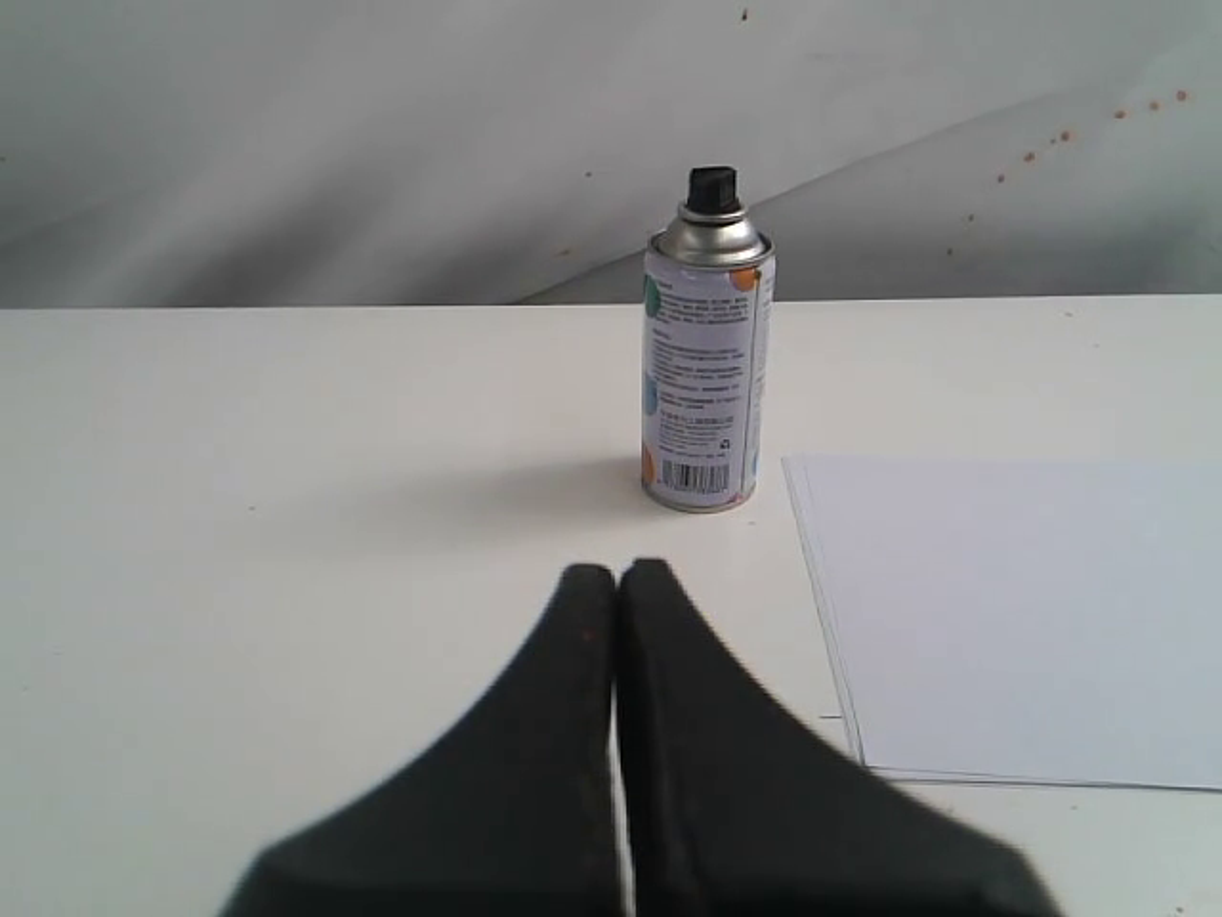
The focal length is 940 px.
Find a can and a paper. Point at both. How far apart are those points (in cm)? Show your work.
Can: at (705, 365), depth ≈ 43.6 cm
Paper: at (1032, 612), depth ≈ 40.1 cm
Offset across the image ≈ 17.1 cm
Depth offset = 43.6 - 40.1 = 3.5 cm
Straight-line distance = √(offset across the image² + depth offset²) = √(17.1² + 3.5²) = 17.5 cm
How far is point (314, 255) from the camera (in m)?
0.78
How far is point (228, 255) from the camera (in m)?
0.78
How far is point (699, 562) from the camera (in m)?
0.43
